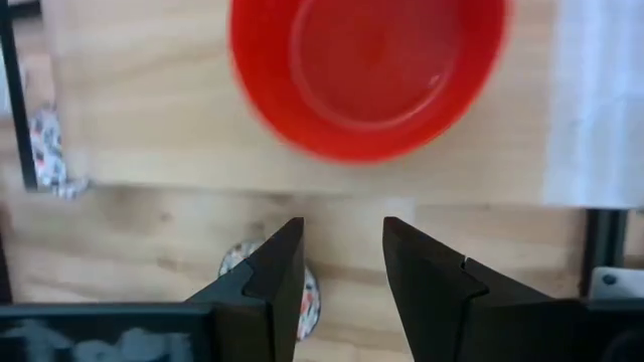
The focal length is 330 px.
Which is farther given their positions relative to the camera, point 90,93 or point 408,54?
point 90,93

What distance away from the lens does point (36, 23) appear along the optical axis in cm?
46.2

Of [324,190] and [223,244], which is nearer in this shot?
[324,190]

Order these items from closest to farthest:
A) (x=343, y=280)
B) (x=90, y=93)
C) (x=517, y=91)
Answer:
(x=517, y=91), (x=90, y=93), (x=343, y=280)

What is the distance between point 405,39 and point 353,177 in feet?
0.278

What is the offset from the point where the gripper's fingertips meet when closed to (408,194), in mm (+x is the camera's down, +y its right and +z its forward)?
(-10, 42, 88)

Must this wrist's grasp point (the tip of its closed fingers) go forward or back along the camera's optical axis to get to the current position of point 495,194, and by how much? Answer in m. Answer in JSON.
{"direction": "forward", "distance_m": 0.072}

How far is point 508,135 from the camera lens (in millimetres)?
173

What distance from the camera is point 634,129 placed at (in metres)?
0.155

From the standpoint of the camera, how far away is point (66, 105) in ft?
0.875

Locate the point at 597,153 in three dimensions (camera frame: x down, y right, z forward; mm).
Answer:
(-14, 138, 161)

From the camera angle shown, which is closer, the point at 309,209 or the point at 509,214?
the point at 509,214

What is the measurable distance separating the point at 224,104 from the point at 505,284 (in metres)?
0.203

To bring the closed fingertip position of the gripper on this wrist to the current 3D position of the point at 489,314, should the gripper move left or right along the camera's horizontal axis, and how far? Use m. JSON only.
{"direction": "right", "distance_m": 0.018}

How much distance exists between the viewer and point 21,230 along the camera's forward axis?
1.791 feet

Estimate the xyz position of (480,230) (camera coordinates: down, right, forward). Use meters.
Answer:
(0.051, 0.161, 0.328)

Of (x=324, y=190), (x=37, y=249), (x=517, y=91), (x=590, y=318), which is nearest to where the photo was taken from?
(x=590, y=318)

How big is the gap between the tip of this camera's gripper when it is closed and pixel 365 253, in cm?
26.9

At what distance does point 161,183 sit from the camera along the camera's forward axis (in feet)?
0.822

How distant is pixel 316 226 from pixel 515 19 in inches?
10.92

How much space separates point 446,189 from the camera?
7.45 inches

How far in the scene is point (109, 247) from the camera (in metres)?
0.492

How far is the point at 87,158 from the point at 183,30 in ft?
0.456

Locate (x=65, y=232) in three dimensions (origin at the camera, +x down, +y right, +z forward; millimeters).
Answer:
(83, -406, 515)

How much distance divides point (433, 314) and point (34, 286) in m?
0.727

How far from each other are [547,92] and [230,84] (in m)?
0.185

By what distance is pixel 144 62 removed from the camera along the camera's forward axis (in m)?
0.236
